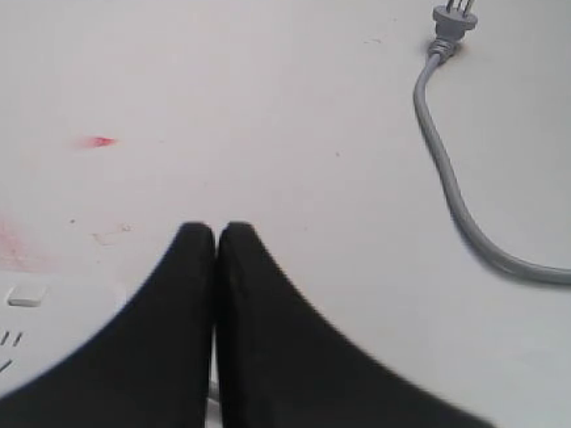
- If the image were mirrored left to right before planning, on which side, right or left, would the plug appear? Return JSON.
- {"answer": "left"}
- Looking at a transparency of this image from the side where it reads correctly, is the plug to the right or left? Return JSON.
- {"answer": "right"}
